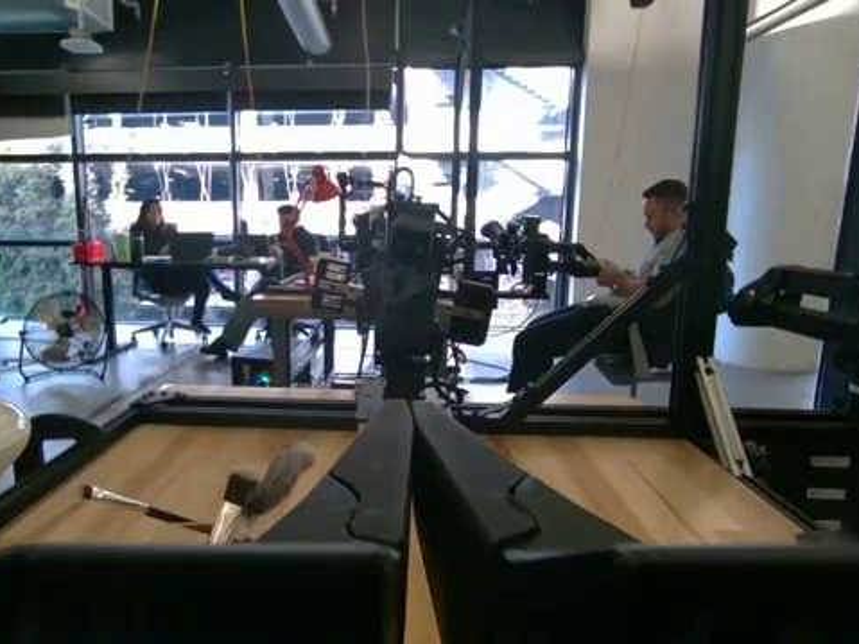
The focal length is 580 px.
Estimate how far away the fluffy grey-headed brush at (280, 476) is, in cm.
36.8
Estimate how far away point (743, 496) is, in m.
0.57
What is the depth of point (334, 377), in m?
2.79
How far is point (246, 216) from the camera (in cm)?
426.2
